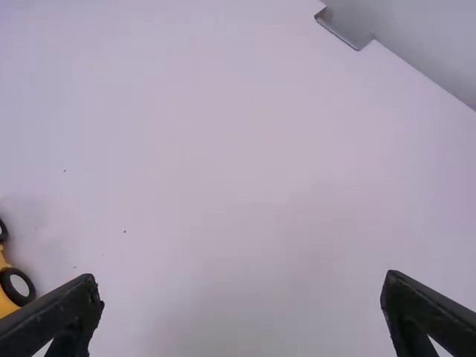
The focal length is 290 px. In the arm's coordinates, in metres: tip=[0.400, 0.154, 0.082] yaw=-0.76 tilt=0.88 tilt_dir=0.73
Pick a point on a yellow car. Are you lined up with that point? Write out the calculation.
Yellow car: pixel (17, 288)
Where the gripper would land, going straight down: (224, 301)
Gap right in the picture: about -0.129 m
Gap up in the picture: about 0.006 m
Picture right, in the arm's axes = (cos(yaw), sin(yaw)) = (cos(-0.76), sin(-0.76)) = (0.725, -0.689)
Picture up, in the arm's axes = (-sin(yaw), cos(yaw)) = (0.689, 0.725)
Move = gap right * picture right + gap up * picture up = -0.129 * (0.725, -0.689) + 0.006 * (0.689, 0.725) = (-0.089, 0.093) m
Target = tip + move = (0.400, 0.154) + (-0.089, 0.093) = (0.311, 0.247) m
Distance to move = sqrt((-0.089)^2 + 0.093^2) = 0.129 m
Lined up (within 0.02 m)? 0.129 >= 0.02, so no
